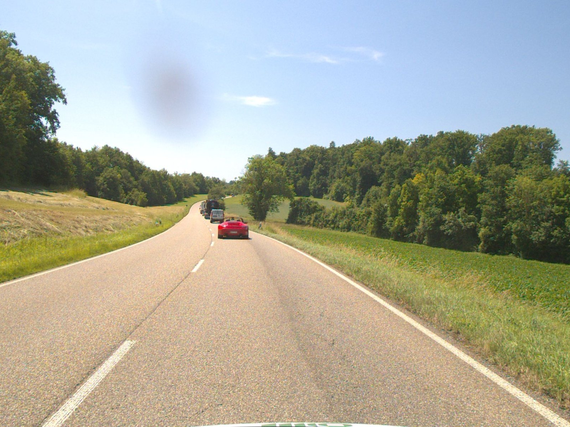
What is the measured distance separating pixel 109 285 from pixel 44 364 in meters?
6.65

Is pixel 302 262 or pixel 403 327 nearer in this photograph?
pixel 403 327

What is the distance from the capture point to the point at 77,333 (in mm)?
7286

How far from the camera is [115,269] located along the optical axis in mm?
15403

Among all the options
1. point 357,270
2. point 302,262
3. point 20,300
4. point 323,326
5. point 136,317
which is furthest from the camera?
point 302,262

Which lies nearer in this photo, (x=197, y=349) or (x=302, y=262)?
(x=197, y=349)

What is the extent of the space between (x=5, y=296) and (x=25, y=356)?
5056mm

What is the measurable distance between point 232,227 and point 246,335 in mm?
26175

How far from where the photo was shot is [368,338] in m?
7.23

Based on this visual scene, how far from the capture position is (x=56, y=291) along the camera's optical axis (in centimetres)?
1104

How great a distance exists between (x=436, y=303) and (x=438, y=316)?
2.75 ft

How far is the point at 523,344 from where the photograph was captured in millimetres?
6380

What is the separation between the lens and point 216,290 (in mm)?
11430

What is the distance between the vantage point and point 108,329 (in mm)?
7518

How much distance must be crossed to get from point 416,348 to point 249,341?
6.38 ft

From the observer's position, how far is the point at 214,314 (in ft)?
28.5

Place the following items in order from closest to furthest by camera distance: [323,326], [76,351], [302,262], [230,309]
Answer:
[76,351] → [323,326] → [230,309] → [302,262]

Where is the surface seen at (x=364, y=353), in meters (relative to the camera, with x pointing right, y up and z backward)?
(0.89, -1.49, -6.44)

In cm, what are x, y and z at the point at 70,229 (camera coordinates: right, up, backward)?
(-1101, -79, -2931)

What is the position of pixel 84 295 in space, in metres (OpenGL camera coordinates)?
(-3.71, -1.44, -10.59)

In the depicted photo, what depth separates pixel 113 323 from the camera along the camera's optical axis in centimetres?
785

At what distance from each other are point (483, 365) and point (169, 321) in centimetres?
424

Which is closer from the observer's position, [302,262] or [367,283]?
[367,283]
